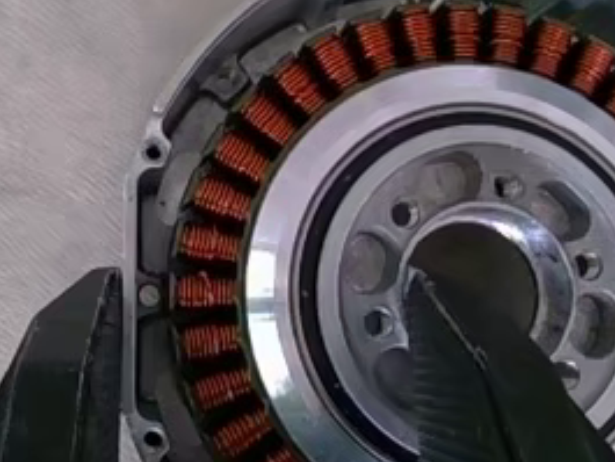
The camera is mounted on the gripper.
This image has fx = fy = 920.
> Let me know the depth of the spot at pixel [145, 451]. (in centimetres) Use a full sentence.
The camera sees the spot at pixel [145, 451] at a depth of 10.8 cm.
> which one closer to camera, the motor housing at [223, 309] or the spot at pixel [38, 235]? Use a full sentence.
Between the motor housing at [223, 309] and the spot at pixel [38, 235], the one more in the foreground is the motor housing at [223, 309].
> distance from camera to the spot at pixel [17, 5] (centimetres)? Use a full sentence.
Relative to the camera, the spot at pixel [17, 5] sits at a depth of 14.4 cm.
